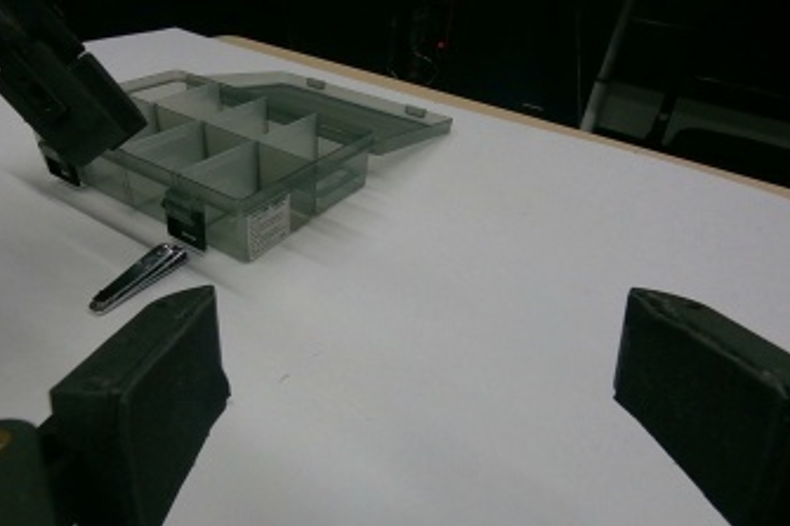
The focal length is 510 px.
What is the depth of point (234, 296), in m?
0.27
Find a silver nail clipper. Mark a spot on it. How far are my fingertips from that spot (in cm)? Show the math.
Where the fingertips would meet: at (414, 312), depth ≈ 11.2 cm
Silver nail clipper: at (163, 258), depth ≈ 27.3 cm
Ahead = object depth - fingertip depth = 27.3 - 11.2 = 16.1 cm
Right of the fingertips ≈ -12.1 cm
Down from the fingertips ≈ -1.9 cm
Distance = sqrt(ahead^2 + right^2 + down^2) = sqrt(16.1^2 + (-12.1)^2 + (-1.9)^2) = 20.2 cm
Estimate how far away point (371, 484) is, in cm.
18.9
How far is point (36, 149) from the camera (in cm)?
37.6
